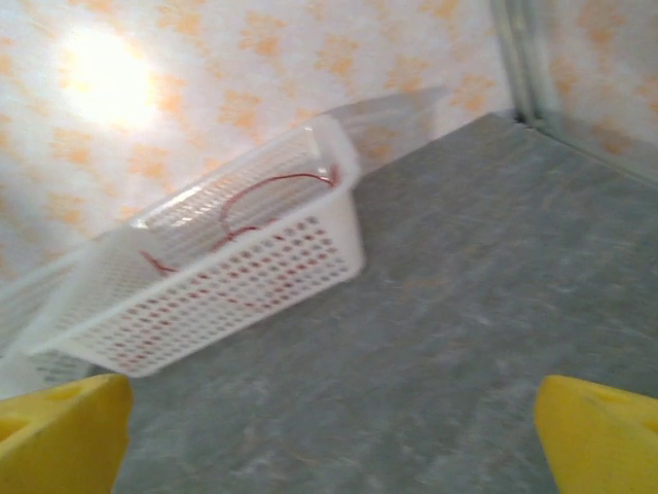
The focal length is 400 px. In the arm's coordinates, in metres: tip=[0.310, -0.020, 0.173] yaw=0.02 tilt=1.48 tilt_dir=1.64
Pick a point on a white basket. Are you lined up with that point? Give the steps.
White basket: at (126, 316)
Spot straight below the gripper: below the picture
Gap right in the picture ~ -0.233 m
Gap up in the picture ~ 0.200 m
Picture right, in the arm's axes = (cos(yaw), sin(yaw)) = (cos(0.02), sin(0.02)) = (1.000, 0.020)
Picture up, in the arm's axes = (-sin(yaw), cos(yaw)) = (-0.020, 1.000)
Move = gap right * picture right + gap up * picture up = -0.233 * (1.000, 0.020) + 0.200 * (-0.020, 1.000) = (-0.237, 0.195) m
Target = tip + move = (0.310, -0.020) + (-0.237, 0.195) = (0.073, 0.175) m
Distance to move = sqrt((-0.237)**2 + 0.195**2) = 0.307 m
Lined up (within 0.02 m)? 0.307 >= 0.02, so no
